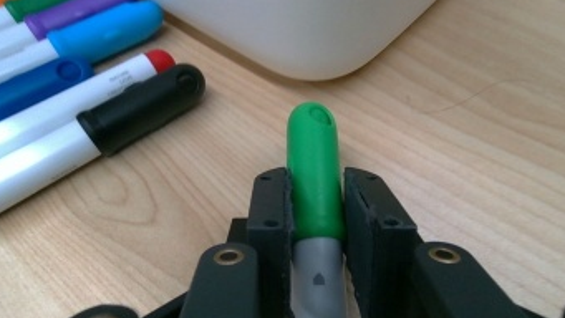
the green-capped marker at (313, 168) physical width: 1.4 cm
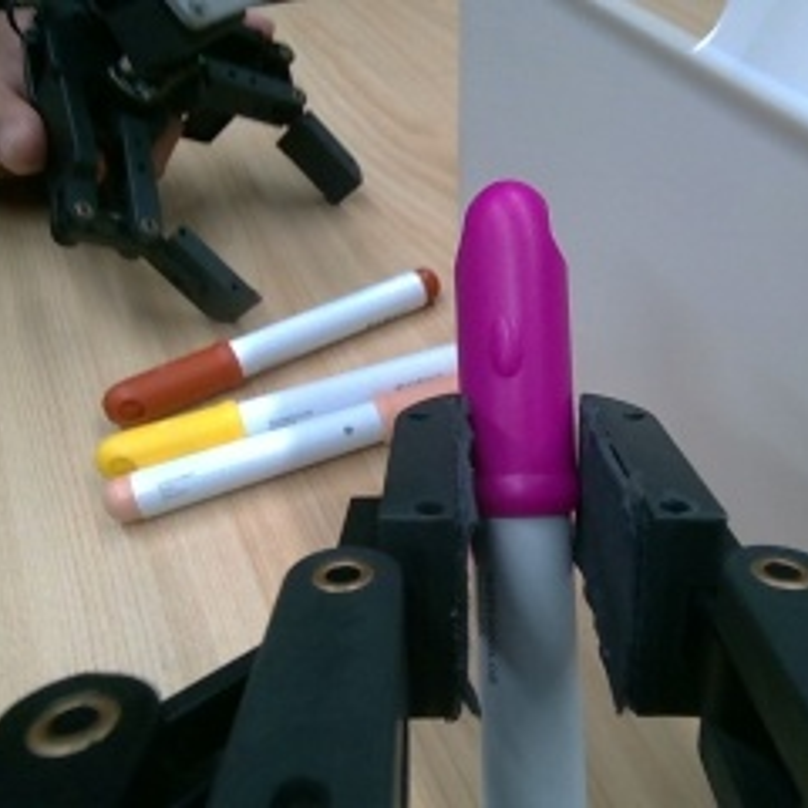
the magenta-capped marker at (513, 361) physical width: 1.7 cm
